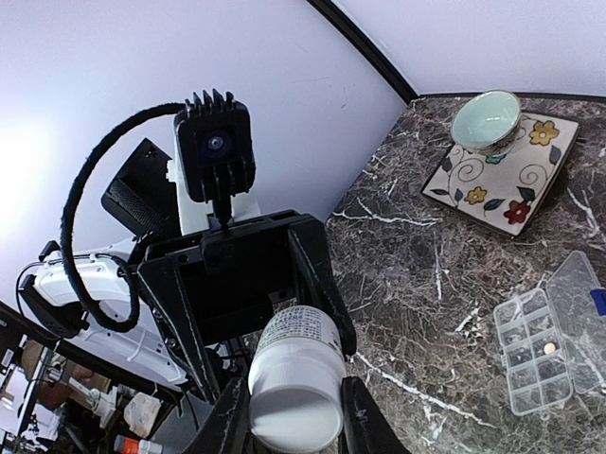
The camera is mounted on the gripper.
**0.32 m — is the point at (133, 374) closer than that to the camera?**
No.

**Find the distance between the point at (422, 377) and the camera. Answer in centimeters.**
I'd say 34.8 cm.

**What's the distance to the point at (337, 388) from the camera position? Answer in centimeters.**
Looks like 8.6 cm.

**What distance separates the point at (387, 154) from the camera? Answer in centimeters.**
Depth: 67.6 cm.

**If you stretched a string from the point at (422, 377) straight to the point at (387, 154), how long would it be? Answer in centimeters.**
47.7 cm

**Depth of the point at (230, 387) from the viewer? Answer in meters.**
0.084 m or so.

